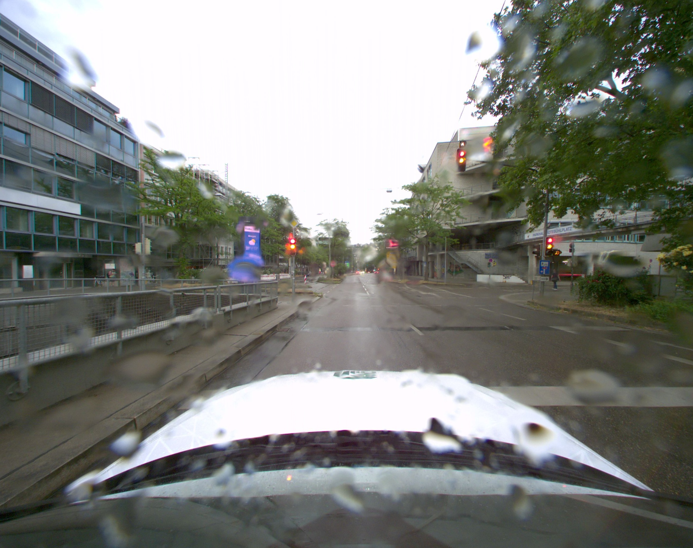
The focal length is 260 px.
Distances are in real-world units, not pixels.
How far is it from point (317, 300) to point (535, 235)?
1044 inches

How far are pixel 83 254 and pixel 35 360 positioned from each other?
18557mm

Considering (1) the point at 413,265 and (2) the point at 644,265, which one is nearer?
(2) the point at 644,265

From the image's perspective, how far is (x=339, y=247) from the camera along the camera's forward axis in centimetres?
5729

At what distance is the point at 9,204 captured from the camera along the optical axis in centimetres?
1753

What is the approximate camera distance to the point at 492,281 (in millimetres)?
35923

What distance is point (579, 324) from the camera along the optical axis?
7.58 meters

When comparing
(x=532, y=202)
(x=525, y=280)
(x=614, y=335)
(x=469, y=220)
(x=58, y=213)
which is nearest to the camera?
(x=614, y=335)

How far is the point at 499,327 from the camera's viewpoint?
718 centimetres

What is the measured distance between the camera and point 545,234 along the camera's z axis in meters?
26.7

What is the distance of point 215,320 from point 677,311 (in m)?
11.7

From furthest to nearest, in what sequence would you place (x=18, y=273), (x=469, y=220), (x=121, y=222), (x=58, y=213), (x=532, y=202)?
(x=469, y=220) > (x=121, y=222) > (x=58, y=213) > (x=18, y=273) > (x=532, y=202)

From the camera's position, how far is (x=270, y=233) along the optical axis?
50.4 metres

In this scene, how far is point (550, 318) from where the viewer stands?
878 cm

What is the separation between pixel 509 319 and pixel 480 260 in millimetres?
34665

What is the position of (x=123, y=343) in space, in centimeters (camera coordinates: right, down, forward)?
(-311, 95, 354)

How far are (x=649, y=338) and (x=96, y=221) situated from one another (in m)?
35.2

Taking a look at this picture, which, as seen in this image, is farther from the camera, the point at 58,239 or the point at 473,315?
the point at 58,239

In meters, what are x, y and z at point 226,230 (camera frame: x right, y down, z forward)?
(-16.41, -5.38, 33.98)

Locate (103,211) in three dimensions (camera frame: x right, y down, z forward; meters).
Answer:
(-23.27, -5.63, 24.33)

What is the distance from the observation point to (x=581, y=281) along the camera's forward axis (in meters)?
10.6

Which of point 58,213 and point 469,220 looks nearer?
point 58,213

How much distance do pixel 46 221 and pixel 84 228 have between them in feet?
14.3
